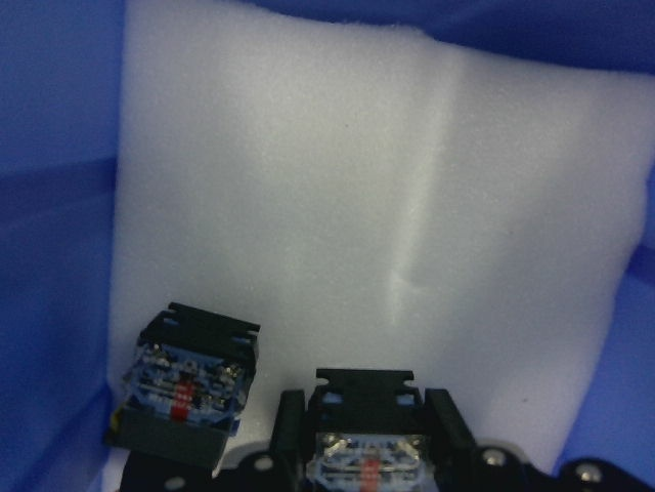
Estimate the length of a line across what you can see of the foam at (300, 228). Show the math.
True size ~ 17.6 cm
Opposite edges: (115, 216), (630, 250)
Size in the image = sqrt((630 - 115)**2 + (250 - 216)**2) = 516 px
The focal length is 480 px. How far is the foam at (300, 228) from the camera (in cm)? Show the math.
Depth = focal length * true size / size in the image = 480 * 17.6 / 516 = 16.4 cm
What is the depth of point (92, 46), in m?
0.130
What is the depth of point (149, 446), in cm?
14.6
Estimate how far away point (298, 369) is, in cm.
17.6
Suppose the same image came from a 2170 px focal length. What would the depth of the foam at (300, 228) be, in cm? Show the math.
Depth = focal length * true size / size in the image = 2170 * 17.6 / 516 = 74.0 cm
